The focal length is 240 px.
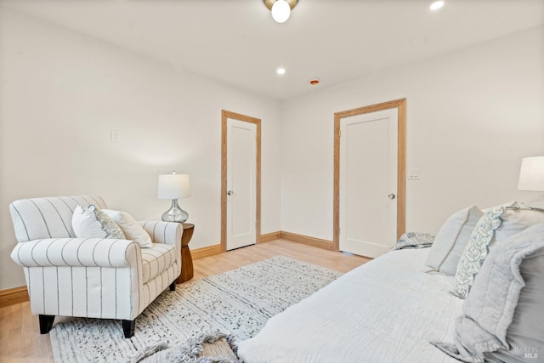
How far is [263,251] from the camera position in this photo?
3.55m

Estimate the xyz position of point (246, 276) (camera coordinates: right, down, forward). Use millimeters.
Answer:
(-276, 1012, 2564)

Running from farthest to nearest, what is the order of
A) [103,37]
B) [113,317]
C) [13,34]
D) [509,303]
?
[103,37]
[13,34]
[113,317]
[509,303]

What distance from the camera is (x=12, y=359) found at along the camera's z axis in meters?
1.40

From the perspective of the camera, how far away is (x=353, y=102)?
11.2ft

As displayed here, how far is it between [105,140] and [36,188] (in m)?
0.70

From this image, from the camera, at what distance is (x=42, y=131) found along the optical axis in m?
2.13

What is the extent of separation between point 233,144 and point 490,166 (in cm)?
306

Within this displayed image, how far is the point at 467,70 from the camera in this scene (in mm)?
2543

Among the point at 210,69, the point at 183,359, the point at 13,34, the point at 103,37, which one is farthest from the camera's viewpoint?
the point at 210,69

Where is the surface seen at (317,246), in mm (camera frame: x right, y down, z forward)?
(717, 1032, 3803)

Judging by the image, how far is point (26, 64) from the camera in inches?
81.4

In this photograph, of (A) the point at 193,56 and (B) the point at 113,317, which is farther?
(A) the point at 193,56

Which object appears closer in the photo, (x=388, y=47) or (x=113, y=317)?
(x=113, y=317)

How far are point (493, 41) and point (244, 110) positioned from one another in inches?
118

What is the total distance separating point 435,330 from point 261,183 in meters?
3.35

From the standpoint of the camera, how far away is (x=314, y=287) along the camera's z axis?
230 centimetres

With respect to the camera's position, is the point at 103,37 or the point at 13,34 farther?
the point at 103,37

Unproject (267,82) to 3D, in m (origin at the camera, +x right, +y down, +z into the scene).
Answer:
(-0.07, -1.44, 3.49)

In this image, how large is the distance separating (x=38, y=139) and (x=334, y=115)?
11.2ft

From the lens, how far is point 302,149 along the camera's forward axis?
4039 millimetres

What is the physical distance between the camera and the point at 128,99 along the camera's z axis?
8.64 feet

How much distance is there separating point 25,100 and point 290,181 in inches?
131
